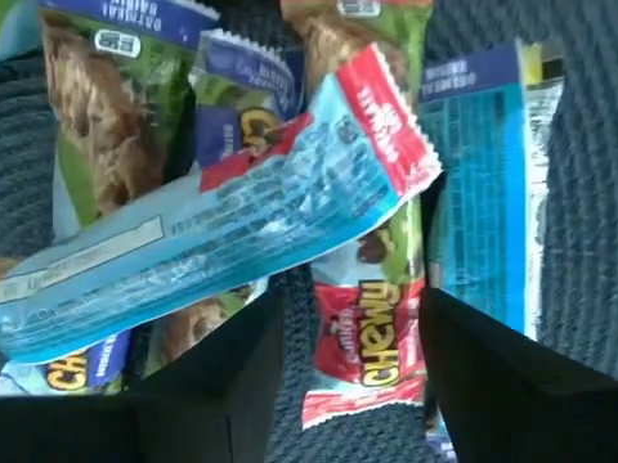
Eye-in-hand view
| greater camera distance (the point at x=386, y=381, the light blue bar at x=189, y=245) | the point at x=386, y=381 |
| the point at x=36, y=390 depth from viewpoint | 11.7 cm |
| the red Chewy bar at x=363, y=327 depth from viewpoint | 10.5 cm |
